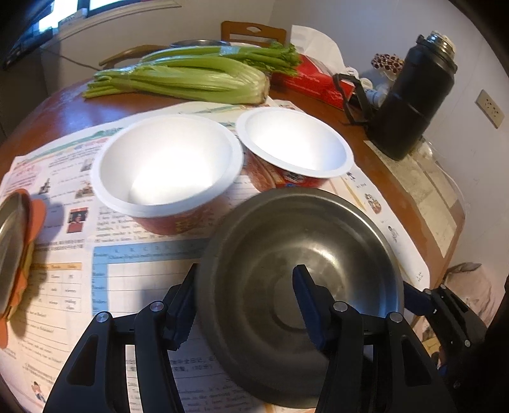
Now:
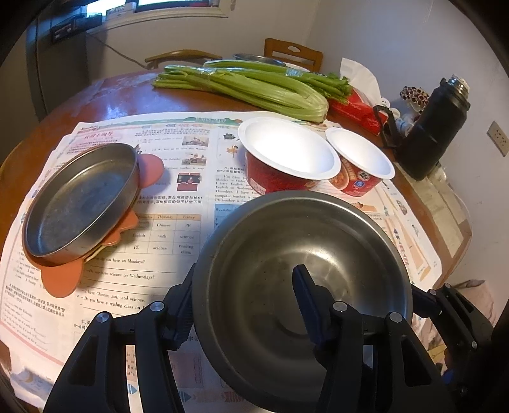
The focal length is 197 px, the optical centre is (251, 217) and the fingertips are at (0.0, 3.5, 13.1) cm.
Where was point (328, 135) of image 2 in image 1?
[243, 122]
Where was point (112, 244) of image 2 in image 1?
[17, 304]
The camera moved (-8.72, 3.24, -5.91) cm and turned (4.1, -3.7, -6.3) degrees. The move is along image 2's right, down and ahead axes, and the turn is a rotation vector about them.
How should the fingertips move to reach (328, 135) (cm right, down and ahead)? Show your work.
Same point in image 1: (243, 122)
Lens distortion: too large to triangulate
Estimated depth ≈ 22.0 cm
Right of the camera ≈ 9.8 cm
Down from the camera ≈ -10.3 cm
From the fingertips = (right, down, depth) − fingertips = (9.8, -10.3, 22.0) − (0.0, 3.5, 13.1) = (9.8, -13.8, 8.9) cm
Would the fingertips close on that exact spot? no
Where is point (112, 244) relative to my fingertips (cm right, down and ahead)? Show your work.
Same point in image 1: (17, 304)
Lens distortion: too large to triangulate
Estimated depth ≈ 11.5 cm
Right of the camera ≈ -10.0 cm
Down from the camera ≈ 1.9 cm
From the fingertips = (right, down, depth) − fingertips = (-10.0, 1.9, 11.5) − (0.0, 3.5, 13.1) = (-10.0, -1.6, -1.6) cm
Would the fingertips close on that exact spot? no
